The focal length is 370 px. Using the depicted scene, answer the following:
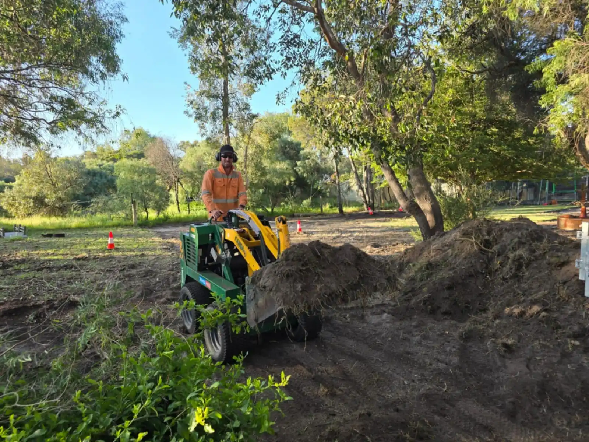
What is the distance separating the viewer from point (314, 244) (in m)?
3.20

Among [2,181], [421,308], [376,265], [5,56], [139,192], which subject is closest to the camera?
[376,265]

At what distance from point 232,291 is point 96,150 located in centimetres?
963

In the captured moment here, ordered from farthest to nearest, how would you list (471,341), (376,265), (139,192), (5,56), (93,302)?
(139,192), (5,56), (471,341), (376,265), (93,302)

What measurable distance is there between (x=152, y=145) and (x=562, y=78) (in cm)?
2845

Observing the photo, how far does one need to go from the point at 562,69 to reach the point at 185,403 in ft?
35.9

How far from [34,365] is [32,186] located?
87.3 ft

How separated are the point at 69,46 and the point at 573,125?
12.6 metres

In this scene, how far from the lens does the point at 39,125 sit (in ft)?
32.3

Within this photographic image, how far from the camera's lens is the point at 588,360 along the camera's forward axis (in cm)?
374

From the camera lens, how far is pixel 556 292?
4.88 metres

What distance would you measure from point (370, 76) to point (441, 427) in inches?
176

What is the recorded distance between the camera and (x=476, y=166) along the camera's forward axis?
541 inches

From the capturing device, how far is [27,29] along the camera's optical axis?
8195 mm

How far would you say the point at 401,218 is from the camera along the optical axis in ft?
68.2

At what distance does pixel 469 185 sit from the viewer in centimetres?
922

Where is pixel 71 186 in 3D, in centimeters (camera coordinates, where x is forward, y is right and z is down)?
(2525, -1507, -230)

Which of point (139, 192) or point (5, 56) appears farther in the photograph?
point (139, 192)

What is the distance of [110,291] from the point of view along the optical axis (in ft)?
7.96

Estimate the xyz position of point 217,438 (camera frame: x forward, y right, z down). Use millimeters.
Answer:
(1443, -296, 840)

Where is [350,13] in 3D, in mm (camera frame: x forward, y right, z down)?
(5477, 817, -3042)

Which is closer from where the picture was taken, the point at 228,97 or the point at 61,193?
the point at 228,97

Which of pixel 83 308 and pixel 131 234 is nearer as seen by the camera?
pixel 83 308
